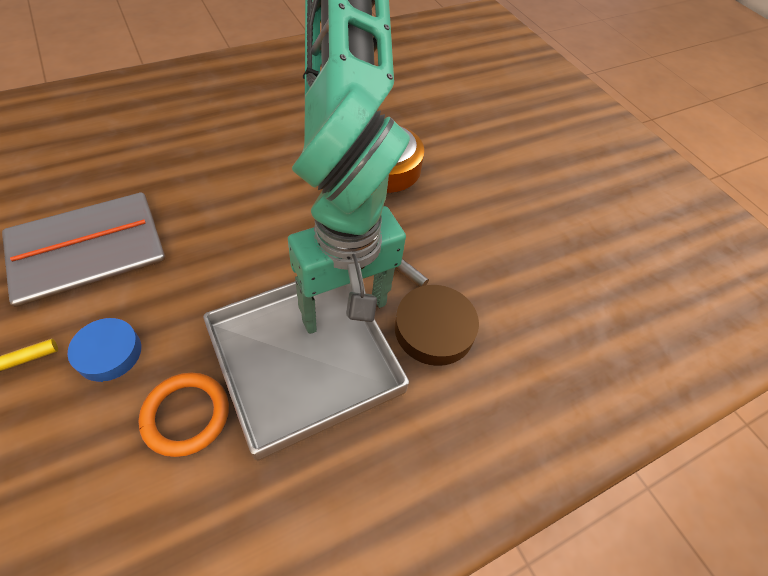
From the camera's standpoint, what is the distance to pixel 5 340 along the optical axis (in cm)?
56.0

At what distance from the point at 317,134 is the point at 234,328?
30.6 cm

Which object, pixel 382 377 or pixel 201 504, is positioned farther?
pixel 382 377

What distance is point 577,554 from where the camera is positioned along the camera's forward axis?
3.936ft

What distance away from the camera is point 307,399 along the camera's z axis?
539 millimetres

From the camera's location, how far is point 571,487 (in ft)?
1.676

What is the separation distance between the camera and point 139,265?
0.622 meters

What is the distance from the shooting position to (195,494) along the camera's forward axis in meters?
0.482

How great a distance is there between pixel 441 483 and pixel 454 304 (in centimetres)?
20.8

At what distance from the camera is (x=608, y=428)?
1.805 feet

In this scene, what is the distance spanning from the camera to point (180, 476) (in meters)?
0.491

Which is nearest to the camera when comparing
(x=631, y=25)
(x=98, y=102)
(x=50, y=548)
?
(x=50, y=548)

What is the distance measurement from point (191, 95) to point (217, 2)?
2.163 metres

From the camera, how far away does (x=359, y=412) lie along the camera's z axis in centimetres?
53.1

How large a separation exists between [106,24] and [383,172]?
2.705 m

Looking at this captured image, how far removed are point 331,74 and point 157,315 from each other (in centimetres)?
37.4

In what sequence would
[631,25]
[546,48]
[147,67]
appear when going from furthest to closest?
[631,25] > [546,48] > [147,67]

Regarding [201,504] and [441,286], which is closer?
[201,504]

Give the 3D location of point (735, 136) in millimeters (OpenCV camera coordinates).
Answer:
(1596, -688, 2214)

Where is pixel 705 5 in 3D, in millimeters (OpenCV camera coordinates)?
(1937, -1702, 2938)

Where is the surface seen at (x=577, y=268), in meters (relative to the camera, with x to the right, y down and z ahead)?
(0.269, -0.027, 0.679)

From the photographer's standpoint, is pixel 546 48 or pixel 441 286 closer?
pixel 441 286

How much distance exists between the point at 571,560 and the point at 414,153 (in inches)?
42.09
